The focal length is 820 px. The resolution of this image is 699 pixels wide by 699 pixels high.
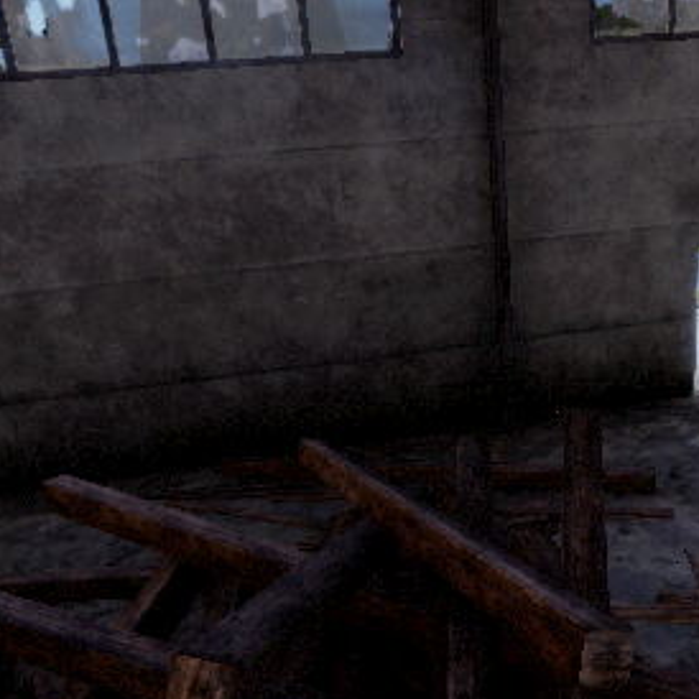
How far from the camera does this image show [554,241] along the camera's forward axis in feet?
36.6

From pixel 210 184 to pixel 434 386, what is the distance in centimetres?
385

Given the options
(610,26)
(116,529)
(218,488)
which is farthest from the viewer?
(610,26)

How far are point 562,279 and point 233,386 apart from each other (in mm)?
4690

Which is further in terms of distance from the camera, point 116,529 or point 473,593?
point 116,529

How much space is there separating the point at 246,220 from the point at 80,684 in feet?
22.7

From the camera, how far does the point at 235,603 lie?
17.1ft

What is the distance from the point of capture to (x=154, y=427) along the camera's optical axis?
10.9 metres

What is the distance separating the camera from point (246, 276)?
35.2 feet

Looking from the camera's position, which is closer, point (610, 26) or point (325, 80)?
point (325, 80)

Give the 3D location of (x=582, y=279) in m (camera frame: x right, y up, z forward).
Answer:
(3.26, 0.92, 11.29)

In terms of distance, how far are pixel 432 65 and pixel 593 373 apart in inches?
182

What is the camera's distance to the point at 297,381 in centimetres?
1105

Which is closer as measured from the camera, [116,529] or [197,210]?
[116,529]

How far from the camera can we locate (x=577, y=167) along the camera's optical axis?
36.1 feet

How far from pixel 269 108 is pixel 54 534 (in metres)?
5.58

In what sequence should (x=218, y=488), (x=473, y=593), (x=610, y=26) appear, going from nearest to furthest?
(x=473, y=593)
(x=218, y=488)
(x=610, y=26)

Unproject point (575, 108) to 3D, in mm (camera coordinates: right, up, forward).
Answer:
(2964, 3042, 10870)

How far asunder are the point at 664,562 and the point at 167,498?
5835 millimetres

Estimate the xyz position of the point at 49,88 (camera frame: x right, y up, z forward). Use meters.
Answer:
(-3.31, 2.85, 10.12)

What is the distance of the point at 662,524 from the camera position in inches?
303

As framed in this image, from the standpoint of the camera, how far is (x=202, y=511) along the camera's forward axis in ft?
30.8

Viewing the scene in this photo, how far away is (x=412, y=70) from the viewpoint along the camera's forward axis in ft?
34.6
